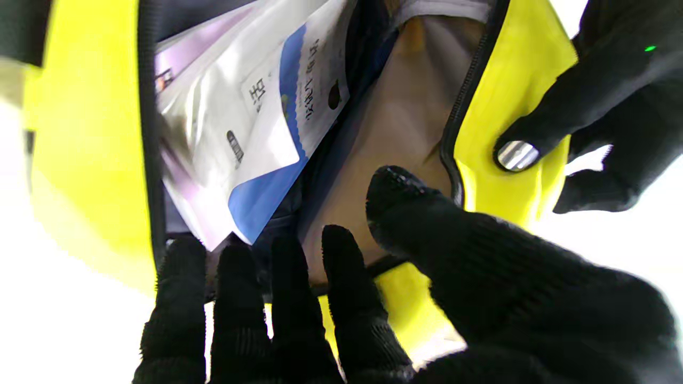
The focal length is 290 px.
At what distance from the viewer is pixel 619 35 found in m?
0.118

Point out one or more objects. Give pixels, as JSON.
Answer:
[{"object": "book", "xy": [257, 140]}]

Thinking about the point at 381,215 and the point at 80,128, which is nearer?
the point at 381,215

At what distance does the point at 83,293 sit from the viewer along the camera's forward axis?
0.566 feet

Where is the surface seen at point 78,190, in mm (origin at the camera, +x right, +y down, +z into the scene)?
(-115, 0, 131)

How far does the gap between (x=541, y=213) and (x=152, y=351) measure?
7.05 inches

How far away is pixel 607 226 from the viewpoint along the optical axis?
56.2cm

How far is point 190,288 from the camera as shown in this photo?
97 millimetres

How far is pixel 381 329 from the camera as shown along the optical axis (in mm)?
97

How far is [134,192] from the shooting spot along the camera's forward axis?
13.0 cm

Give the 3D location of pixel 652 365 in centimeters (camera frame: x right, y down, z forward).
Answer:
(4.4, 2.3, 3.8)

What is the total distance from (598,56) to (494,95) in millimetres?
50

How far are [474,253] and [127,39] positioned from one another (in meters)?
0.127

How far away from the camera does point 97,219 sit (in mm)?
139

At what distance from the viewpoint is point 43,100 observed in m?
0.115

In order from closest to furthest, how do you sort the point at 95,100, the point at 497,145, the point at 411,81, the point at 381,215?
the point at 381,215 < the point at 95,100 < the point at 497,145 < the point at 411,81

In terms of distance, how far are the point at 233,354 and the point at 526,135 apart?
0.159m

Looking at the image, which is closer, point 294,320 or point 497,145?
point 294,320
